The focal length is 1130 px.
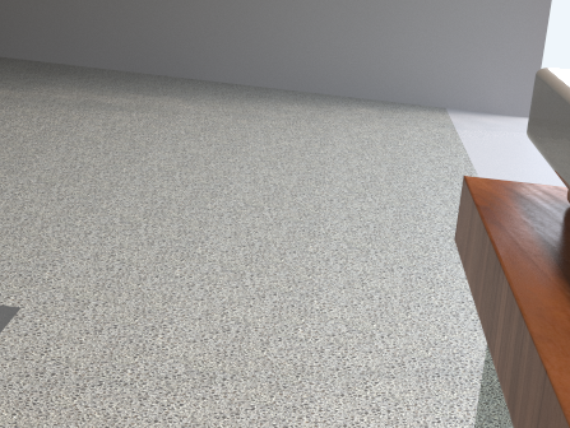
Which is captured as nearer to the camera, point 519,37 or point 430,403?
point 430,403

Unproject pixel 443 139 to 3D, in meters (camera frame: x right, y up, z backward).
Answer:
(0.75, 0.35, -5.33)

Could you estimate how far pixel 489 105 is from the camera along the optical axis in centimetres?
621

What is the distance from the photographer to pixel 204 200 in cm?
383

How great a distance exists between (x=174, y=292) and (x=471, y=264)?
1.79 m

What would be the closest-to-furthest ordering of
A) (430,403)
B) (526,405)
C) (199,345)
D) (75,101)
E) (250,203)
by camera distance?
1. (526,405)
2. (430,403)
3. (199,345)
4. (250,203)
5. (75,101)

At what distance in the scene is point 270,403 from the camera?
7.73 ft

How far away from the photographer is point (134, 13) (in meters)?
6.19

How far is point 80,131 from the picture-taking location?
4668 millimetres

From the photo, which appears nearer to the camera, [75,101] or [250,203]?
[250,203]

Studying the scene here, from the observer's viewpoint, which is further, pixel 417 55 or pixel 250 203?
pixel 417 55

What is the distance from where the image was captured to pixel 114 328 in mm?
2669

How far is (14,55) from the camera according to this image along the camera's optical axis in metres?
6.29

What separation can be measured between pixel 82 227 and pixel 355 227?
2.90ft

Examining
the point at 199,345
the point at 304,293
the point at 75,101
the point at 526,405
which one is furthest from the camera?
the point at 75,101

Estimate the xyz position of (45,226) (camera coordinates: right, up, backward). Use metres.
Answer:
(-0.71, -0.03, -3.38)

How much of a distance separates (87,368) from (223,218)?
1.27 metres

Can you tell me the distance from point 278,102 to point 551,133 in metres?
4.70

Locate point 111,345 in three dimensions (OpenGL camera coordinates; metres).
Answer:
(-0.39, -0.29, -2.57)

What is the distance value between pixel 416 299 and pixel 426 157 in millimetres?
1906

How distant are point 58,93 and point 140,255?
2.42 m

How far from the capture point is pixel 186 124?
5.04m

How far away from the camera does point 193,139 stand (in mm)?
4751
